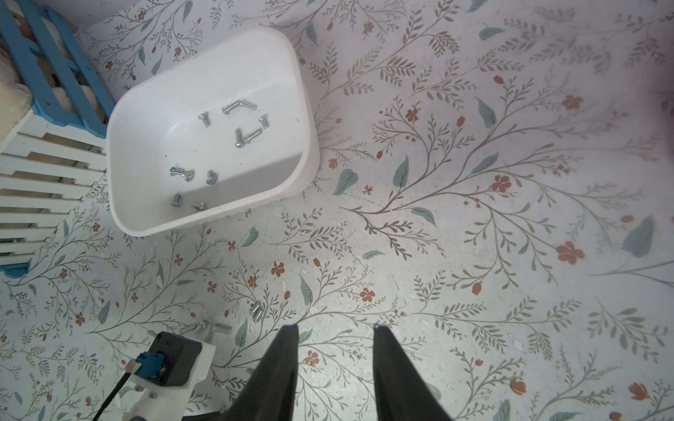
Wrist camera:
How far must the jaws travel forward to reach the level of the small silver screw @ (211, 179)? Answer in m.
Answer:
Something like 0.220 meters.
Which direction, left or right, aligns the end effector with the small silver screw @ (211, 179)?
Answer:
I'm going with left.
